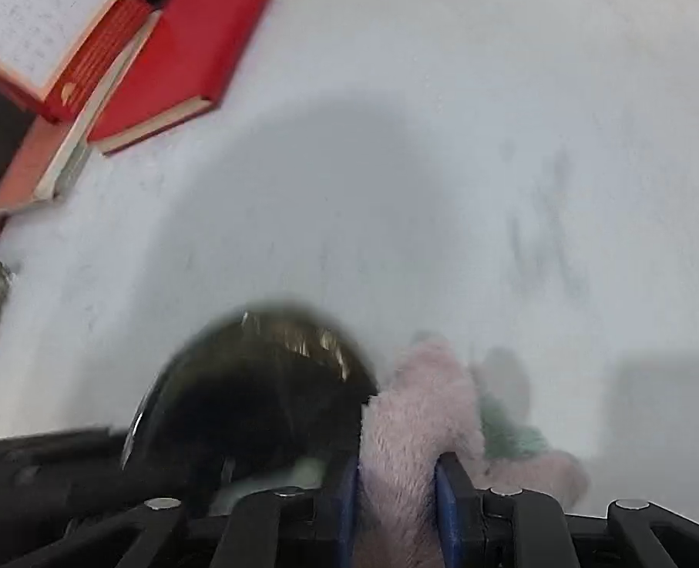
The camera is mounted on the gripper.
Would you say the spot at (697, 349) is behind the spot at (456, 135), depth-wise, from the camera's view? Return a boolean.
False
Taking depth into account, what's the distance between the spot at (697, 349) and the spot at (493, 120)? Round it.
15 cm
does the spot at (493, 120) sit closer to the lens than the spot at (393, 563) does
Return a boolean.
False
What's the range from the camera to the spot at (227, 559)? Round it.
7 cm
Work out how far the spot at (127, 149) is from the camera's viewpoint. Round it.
51 cm
